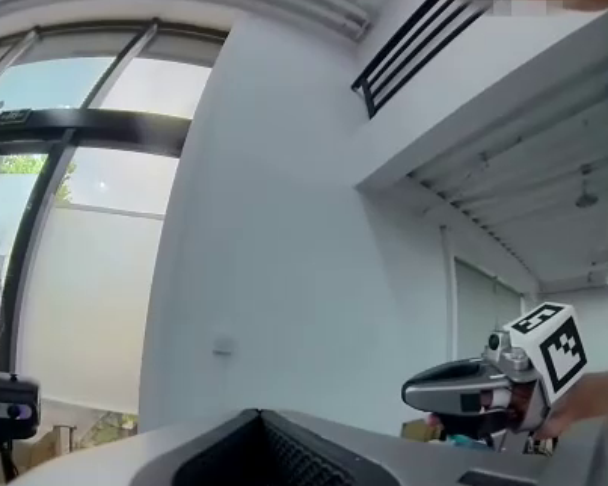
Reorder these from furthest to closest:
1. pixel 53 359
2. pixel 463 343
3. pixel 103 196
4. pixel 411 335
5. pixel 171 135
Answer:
pixel 463 343 > pixel 411 335 > pixel 171 135 > pixel 103 196 > pixel 53 359

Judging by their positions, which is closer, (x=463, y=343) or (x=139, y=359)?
(x=139, y=359)

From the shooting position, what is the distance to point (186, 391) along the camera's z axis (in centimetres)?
76.4

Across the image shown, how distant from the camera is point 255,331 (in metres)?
1.015

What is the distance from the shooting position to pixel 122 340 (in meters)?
0.898

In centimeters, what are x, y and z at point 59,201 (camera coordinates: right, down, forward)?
(-148.3, -36.8, 97.2)

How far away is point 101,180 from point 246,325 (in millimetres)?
1330

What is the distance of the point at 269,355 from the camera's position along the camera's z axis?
1005 mm

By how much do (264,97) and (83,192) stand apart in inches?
53.99

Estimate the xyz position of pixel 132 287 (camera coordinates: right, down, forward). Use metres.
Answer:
(-0.945, 0.207, 1.025)

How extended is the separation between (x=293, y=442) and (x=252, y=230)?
1.161 m

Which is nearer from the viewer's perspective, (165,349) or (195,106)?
(165,349)

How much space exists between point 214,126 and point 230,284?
0.968 meters

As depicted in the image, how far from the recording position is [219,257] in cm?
105.1

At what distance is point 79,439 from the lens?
519mm

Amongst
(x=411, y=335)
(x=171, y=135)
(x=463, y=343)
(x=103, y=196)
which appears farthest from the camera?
(x=463, y=343)

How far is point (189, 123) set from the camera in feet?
4.802

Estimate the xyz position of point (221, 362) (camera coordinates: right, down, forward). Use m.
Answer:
(-0.370, 0.538, 0.885)

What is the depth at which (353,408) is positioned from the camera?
3.719 feet

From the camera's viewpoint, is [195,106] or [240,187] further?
[195,106]

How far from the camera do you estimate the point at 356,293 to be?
1.390m

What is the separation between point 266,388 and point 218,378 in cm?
24.9

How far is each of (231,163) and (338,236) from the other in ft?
2.502
